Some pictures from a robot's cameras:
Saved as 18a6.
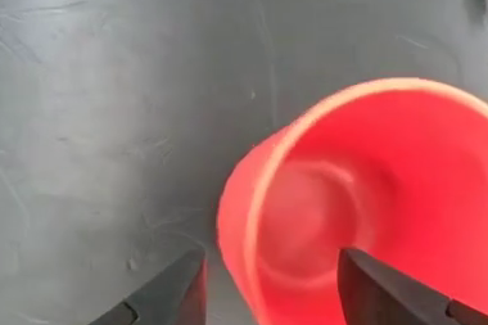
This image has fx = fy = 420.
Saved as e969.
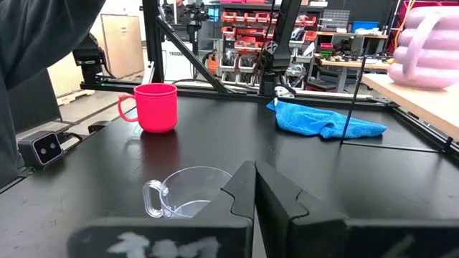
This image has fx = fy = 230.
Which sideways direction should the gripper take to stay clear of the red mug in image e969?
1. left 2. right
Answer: 2
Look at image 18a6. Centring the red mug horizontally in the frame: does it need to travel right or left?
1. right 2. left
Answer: 2
